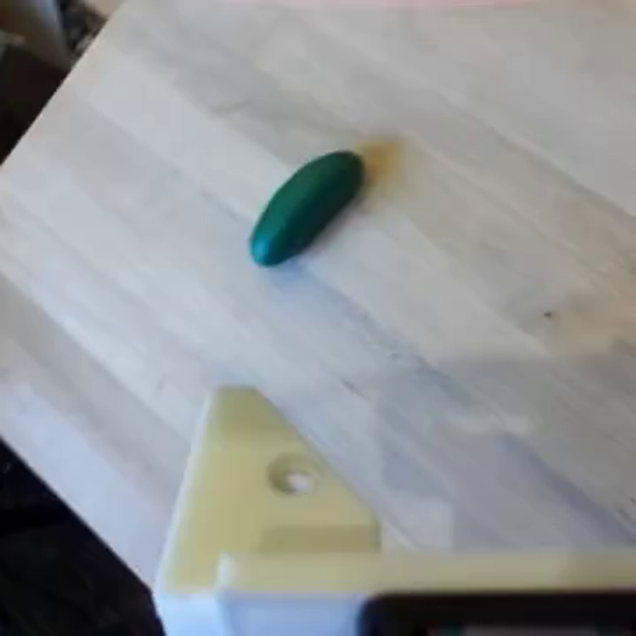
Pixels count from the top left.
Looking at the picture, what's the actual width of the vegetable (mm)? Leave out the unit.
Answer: 39
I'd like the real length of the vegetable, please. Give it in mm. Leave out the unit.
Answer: 93
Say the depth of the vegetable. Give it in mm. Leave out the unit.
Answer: 404
